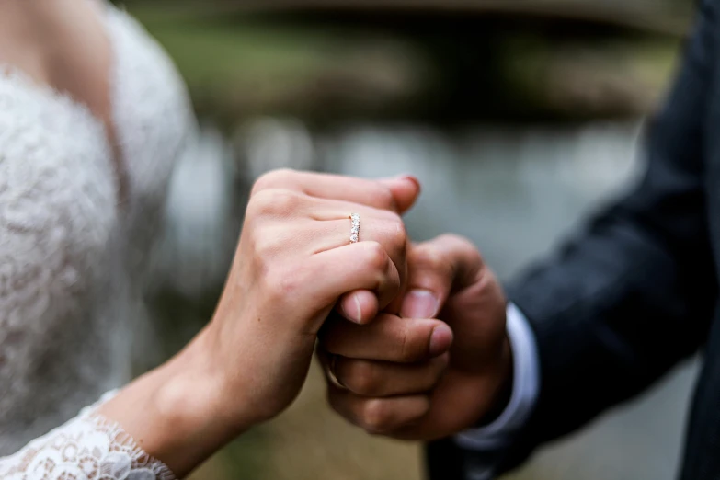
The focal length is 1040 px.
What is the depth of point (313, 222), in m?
0.43
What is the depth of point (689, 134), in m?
0.57
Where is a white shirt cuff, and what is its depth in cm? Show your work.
Location: (520, 390)
Endpoints: (492, 449), (527, 320)
Size in pixels = √((527 - 492)² + (449 - 320)²) = 134 px
Physical size ≈ 7.0 cm
Distance = focal length · physical size / size in pixels = 1040 · 7.0 / 134 = 54.3 cm
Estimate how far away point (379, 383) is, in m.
0.45
